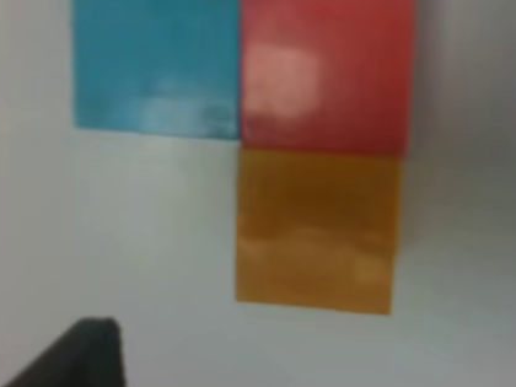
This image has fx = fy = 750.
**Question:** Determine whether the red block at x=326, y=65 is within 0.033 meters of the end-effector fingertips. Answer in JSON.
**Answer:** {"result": false}

